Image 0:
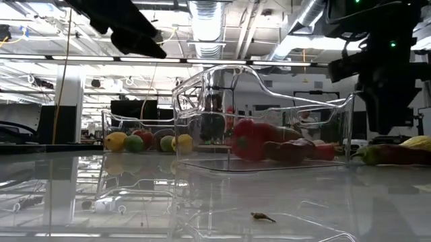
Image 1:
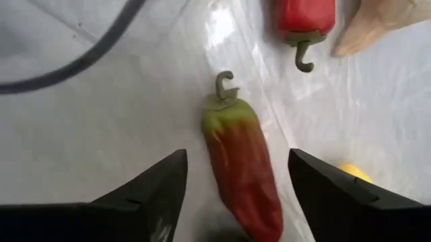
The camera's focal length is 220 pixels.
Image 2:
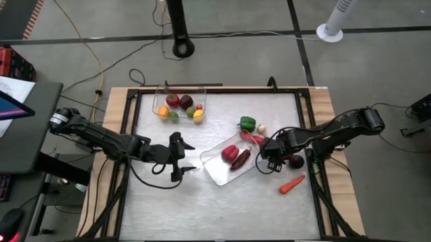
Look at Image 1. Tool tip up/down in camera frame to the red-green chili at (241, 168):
Down
